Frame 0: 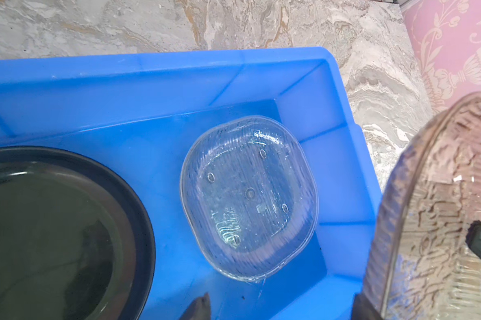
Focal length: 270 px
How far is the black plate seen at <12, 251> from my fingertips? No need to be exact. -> about 19 cm
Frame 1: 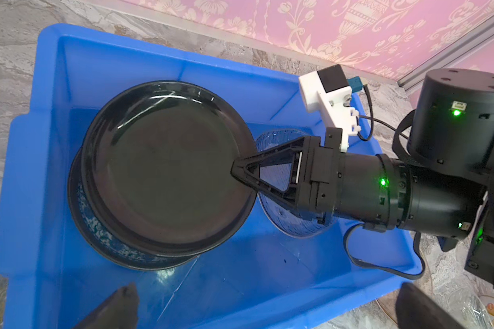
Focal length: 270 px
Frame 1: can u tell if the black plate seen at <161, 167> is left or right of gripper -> left
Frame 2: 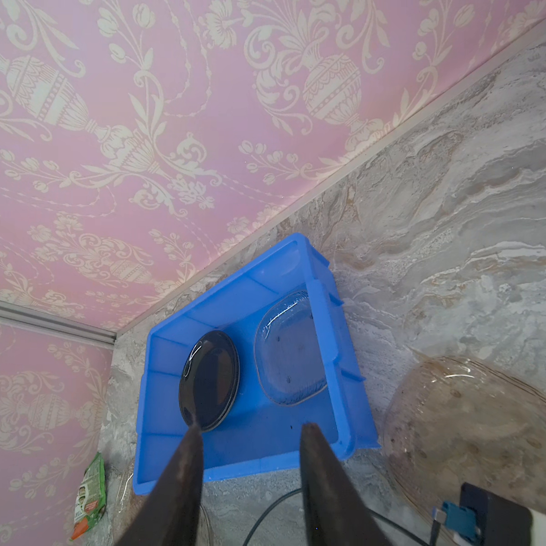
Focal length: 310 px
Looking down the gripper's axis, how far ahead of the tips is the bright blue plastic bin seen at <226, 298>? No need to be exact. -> about 36 cm
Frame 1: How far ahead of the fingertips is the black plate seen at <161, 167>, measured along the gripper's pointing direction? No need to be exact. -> about 15 cm
